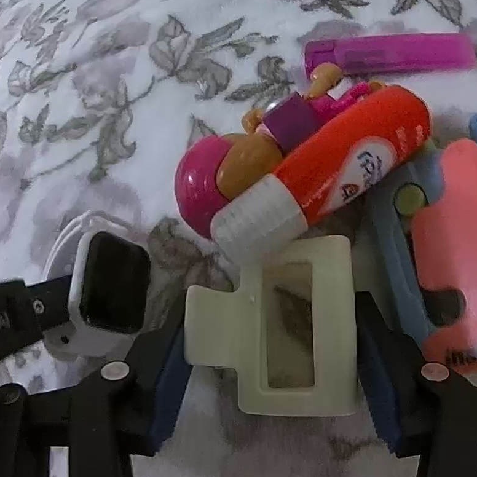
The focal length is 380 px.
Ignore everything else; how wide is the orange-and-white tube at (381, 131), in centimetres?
2.2 centimetres
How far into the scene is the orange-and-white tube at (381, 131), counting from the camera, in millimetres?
108 millimetres
